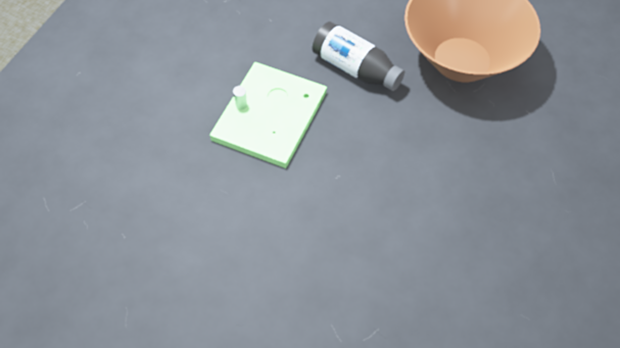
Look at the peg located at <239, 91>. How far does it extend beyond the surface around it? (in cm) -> 2.8
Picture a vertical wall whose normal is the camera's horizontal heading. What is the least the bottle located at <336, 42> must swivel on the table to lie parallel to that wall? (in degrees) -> 37
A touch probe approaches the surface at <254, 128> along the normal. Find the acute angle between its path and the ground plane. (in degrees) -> 90
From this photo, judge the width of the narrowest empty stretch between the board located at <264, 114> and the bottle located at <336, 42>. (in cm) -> 3.4
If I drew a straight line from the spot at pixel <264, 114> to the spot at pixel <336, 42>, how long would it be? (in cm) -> 13.6
